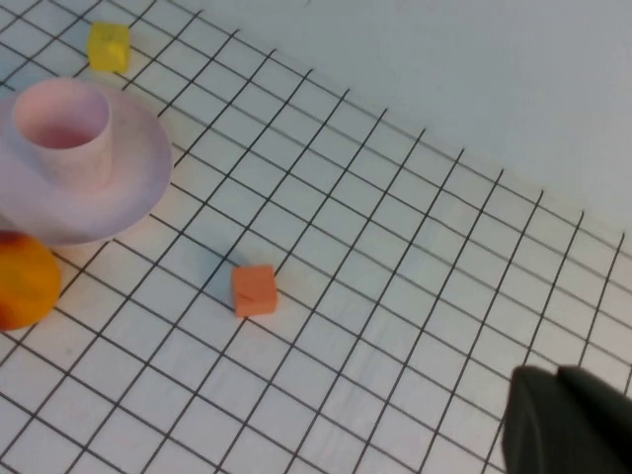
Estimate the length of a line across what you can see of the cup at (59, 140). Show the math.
Real size ≈ 9.6 cm
Edge pixels: (59, 78), (59, 186)
Size in the image = 186 − 78 = 108 px
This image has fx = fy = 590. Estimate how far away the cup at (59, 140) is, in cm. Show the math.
Depth = focal length × real size / size in the image = 590 × 9.6 / 108 = 52.4 cm
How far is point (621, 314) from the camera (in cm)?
61.0
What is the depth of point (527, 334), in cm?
58.4
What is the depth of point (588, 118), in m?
0.555
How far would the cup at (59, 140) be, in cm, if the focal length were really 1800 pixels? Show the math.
Depth = focal length × real size / size in the image = 1800 × 9.6 / 108 = 160.0 cm
